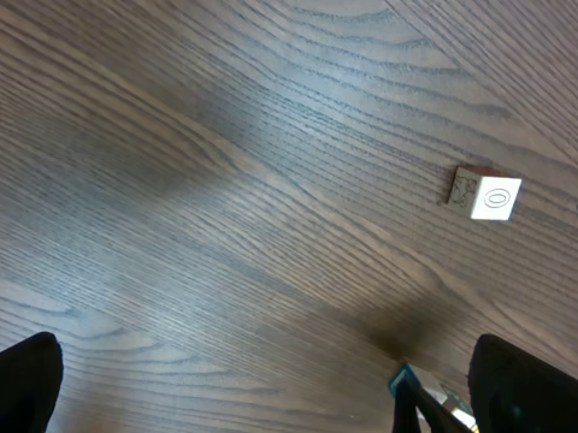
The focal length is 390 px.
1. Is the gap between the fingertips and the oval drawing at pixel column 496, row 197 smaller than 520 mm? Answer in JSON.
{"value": true}
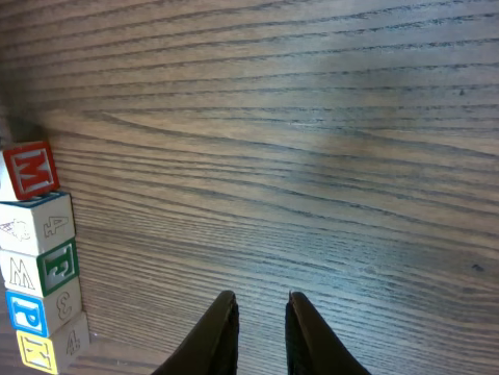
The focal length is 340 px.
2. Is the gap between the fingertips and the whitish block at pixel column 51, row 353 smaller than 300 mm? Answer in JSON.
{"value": true}
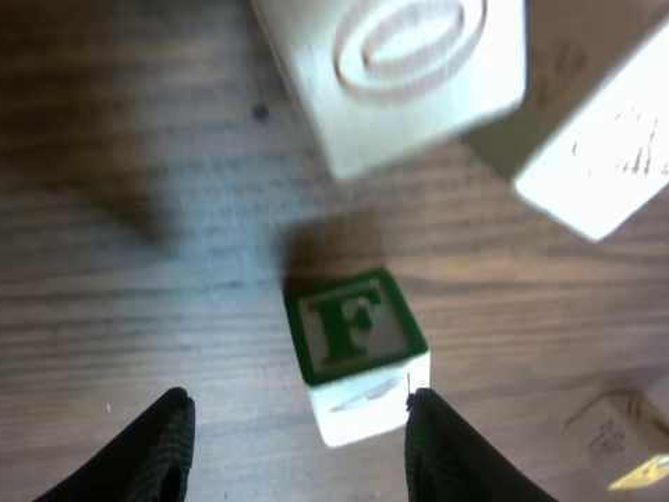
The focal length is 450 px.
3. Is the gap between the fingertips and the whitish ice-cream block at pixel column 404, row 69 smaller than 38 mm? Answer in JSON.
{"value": false}
